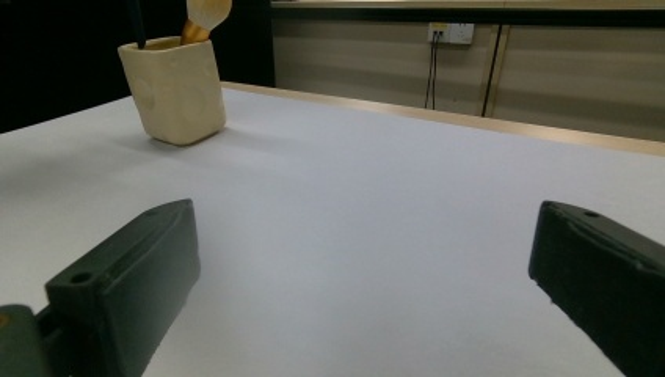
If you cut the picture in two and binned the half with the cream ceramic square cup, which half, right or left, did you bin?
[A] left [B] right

[A]

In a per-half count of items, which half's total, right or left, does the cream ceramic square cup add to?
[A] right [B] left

[B]

